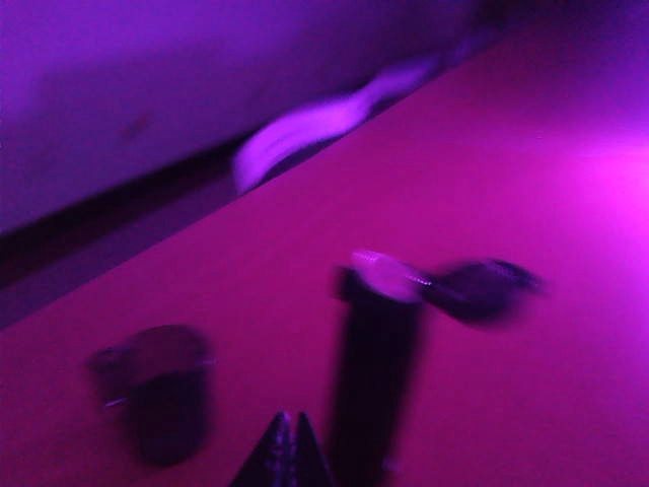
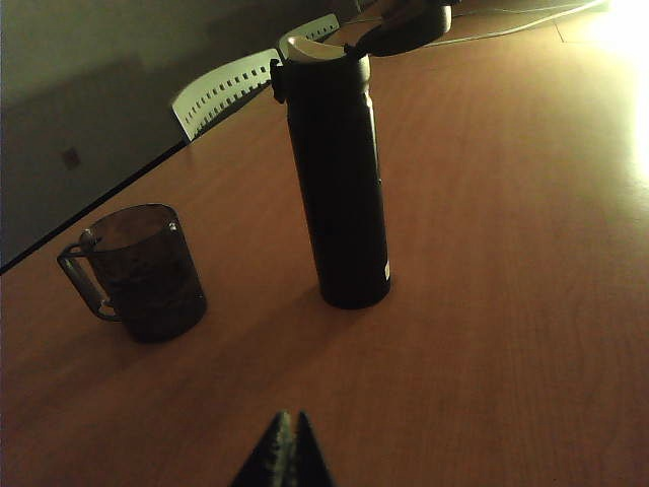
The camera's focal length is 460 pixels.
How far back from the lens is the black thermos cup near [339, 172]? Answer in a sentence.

The black thermos cup near [339, 172] sits 0.334 m from the camera.

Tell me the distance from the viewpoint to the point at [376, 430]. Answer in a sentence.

From where the picture was taken, the point at [376, 430] is about 0.296 m away.

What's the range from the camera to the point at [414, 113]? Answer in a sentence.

In camera coordinates, the point at [414, 113] has a depth of 0.810 m.

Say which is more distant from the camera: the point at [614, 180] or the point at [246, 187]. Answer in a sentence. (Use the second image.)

Checking the point at [614, 180] against the point at [246, 187], the farther from the camera turns out to be the point at [246, 187].

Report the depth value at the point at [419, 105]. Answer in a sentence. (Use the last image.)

From where the picture was taken, the point at [419, 105] is about 0.844 m away.

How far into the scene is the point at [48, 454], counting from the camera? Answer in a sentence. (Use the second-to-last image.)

The point at [48, 454] has a depth from the camera of 0.412 m.

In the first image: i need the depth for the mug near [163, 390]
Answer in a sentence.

The distance between the lens and the mug near [163, 390] is 0.361 m.

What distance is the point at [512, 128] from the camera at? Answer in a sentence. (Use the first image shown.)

The point at [512, 128] appears at a camera distance of 1.343 m.

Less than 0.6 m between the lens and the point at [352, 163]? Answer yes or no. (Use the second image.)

Yes

